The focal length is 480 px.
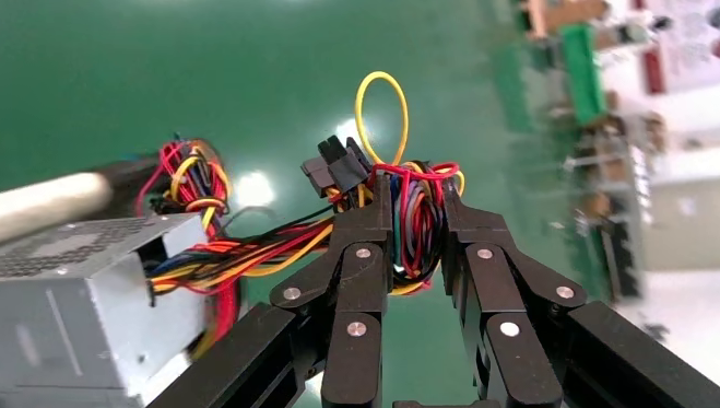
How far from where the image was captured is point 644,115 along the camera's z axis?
5757mm

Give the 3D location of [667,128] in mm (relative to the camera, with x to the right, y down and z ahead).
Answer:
(3903, -957, 5791)

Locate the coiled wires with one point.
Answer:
(415, 222)

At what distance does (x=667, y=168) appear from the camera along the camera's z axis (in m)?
5.938

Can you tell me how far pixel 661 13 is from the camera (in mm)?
5345

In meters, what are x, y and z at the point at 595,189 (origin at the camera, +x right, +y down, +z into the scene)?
(2.992, -0.180, 5.865)

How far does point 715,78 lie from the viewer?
17.664ft

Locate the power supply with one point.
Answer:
[38,305]

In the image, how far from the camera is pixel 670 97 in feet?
18.549

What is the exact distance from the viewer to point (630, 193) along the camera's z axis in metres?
5.773

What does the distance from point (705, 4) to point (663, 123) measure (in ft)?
4.610

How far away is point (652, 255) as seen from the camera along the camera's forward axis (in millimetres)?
6415

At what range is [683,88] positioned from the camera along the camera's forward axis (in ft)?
18.178
